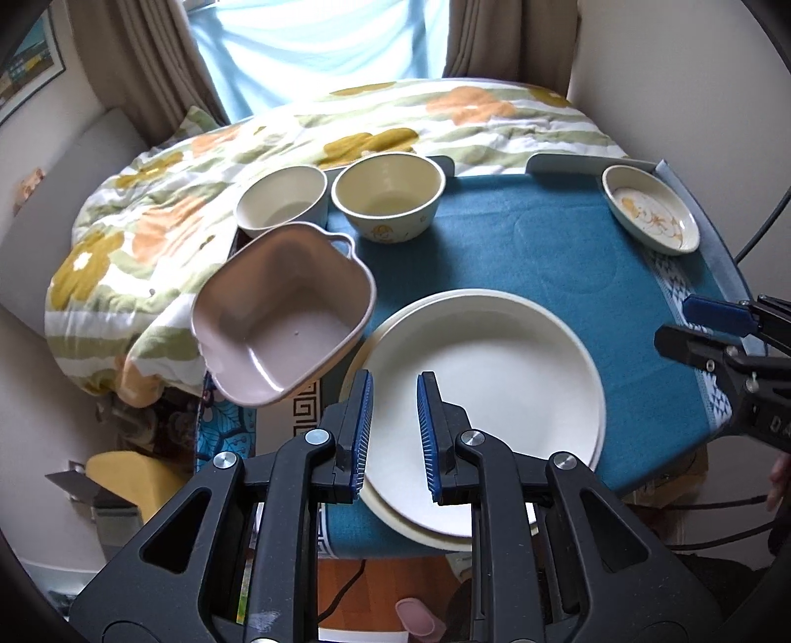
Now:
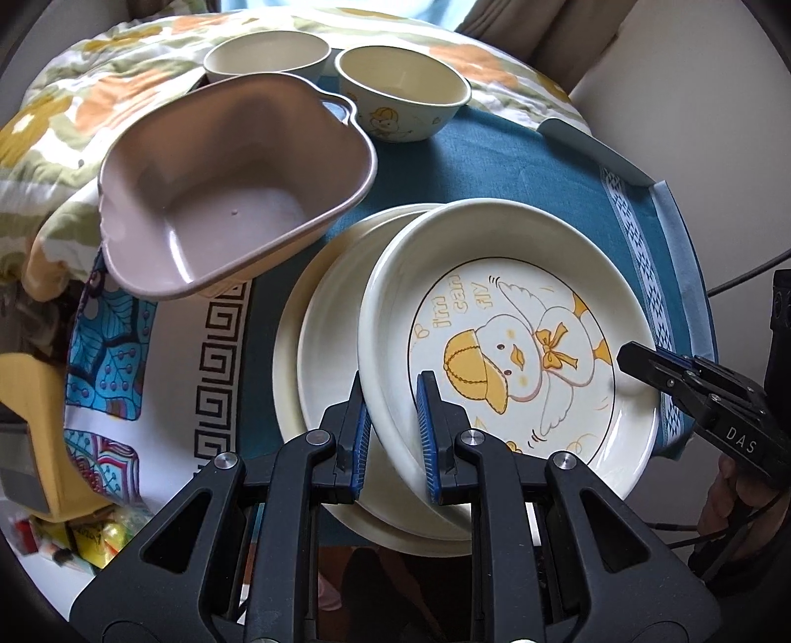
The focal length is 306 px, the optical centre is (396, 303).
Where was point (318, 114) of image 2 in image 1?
[330, 252]
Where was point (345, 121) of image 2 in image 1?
[348, 256]
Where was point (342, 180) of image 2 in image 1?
[360, 300]
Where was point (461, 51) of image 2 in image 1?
[454, 96]
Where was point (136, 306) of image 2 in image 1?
[241, 409]
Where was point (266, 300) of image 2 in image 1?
[331, 391]
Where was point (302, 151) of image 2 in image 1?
[331, 278]
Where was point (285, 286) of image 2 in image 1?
[343, 379]
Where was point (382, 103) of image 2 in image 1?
[376, 223]
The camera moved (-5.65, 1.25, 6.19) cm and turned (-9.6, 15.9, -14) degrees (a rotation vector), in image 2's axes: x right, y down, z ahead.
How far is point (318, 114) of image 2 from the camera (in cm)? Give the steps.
Same point in image 1: (330, 252)
Lens distortion: too large to triangulate
Estimated depth ~ 16.1 cm
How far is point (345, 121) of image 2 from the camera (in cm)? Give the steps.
Same point in image 1: (348, 256)
Lens distortion: too large to triangulate
Estimated depth ~ 15.3 cm
